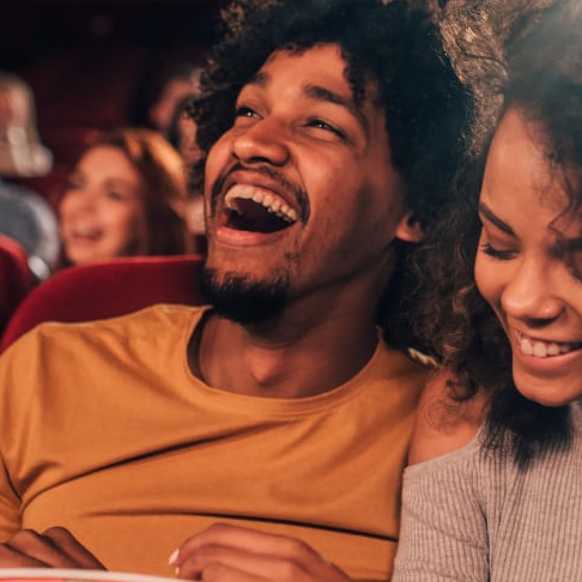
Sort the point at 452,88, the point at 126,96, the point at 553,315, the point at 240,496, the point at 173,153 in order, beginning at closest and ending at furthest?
the point at 553,315, the point at 240,496, the point at 452,88, the point at 173,153, the point at 126,96

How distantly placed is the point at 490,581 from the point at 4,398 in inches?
19.5

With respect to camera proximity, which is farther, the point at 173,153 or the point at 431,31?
the point at 173,153

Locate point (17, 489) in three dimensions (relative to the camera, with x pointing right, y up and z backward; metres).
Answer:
(-0.25, -0.18, -1.23)

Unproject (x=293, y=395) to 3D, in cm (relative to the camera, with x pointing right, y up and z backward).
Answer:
(0, -10, -129)

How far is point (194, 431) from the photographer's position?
3.96 feet

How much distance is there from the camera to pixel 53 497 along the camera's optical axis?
3.90 feet

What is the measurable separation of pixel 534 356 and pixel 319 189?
1.38 ft

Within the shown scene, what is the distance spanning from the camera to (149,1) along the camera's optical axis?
352 inches

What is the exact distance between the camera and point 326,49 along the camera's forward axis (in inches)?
54.5

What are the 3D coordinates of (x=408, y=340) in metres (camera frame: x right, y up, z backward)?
(0.12, -0.05, -1.34)

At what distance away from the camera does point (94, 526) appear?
3.82 feet

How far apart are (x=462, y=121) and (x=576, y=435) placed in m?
0.42

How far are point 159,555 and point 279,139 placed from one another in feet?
1.39

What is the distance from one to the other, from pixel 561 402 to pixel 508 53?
287mm

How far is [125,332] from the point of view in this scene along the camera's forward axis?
52.3 inches

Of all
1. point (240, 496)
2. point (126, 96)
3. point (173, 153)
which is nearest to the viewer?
point (240, 496)

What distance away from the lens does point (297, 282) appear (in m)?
1.29

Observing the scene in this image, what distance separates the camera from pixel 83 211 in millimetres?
2953

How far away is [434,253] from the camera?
115 cm

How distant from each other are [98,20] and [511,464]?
8.54 metres

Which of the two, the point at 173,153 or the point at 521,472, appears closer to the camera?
the point at 521,472

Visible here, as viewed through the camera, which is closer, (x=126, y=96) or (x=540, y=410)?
(x=540, y=410)
